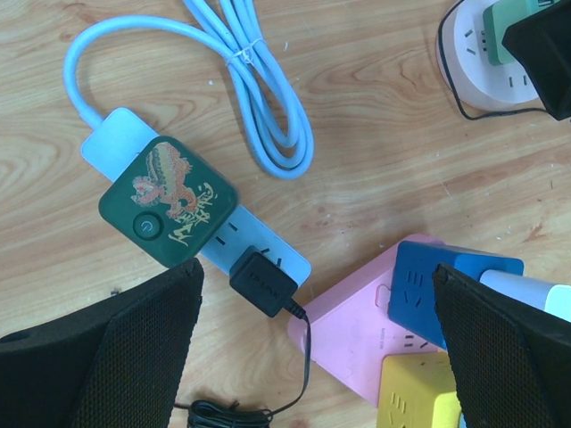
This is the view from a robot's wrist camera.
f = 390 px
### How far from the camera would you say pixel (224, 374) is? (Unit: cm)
Its depth is about 30.4 cm.

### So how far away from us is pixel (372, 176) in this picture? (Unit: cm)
Its depth is about 30.9 cm.

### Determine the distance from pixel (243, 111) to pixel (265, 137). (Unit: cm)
Straight line: 2.4 cm.

